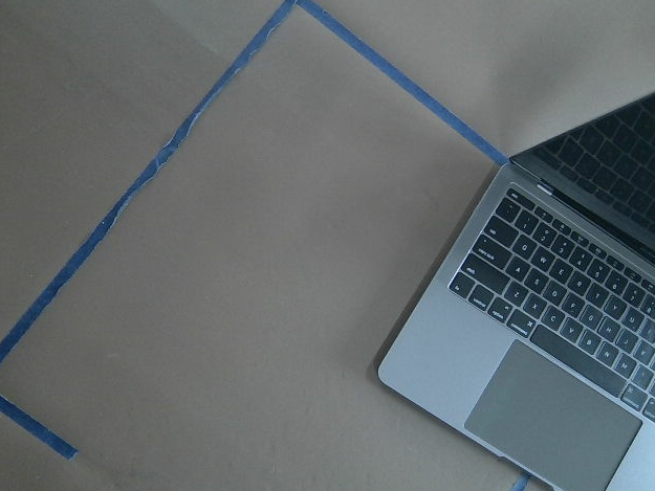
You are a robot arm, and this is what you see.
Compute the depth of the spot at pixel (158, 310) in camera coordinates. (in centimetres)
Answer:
38.3 centimetres
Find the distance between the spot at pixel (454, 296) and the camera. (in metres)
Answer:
0.404 metres
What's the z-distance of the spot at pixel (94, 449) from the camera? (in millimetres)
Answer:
372 millimetres
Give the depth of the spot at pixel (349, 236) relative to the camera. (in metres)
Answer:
0.401 metres
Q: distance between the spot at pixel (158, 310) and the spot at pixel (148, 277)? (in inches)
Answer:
1.1 inches
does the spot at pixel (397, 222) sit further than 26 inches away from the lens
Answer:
No
